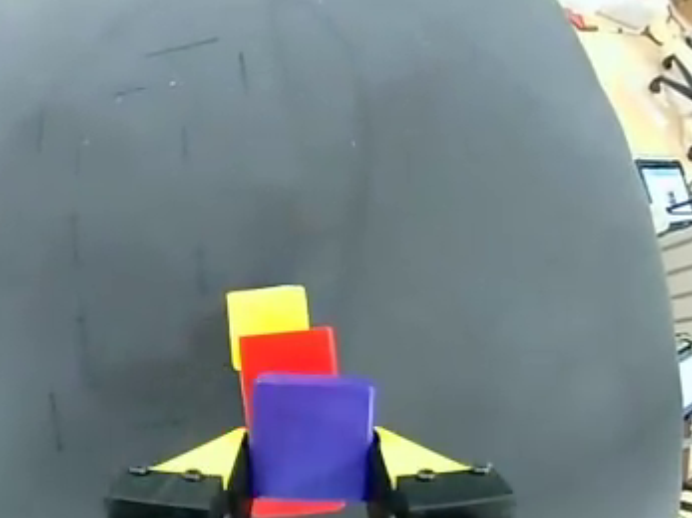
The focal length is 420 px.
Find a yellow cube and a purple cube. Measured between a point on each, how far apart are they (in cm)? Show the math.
Yellow cube: at (270, 307), depth ≈ 16.2 cm
Purple cube: at (314, 421), depth ≈ 10.3 cm
Difference across the image ≈ 3.0 cm
Depth difference = 16.2 - 10.3 = 5.9 cm
Total distance = sqrt(difference across the image^2 + depth difference^2) = sqrt(3.0^2 + 5.9^2) = 6.6 cm
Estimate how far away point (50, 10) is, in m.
0.285
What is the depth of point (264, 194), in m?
0.263
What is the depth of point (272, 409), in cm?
10.4
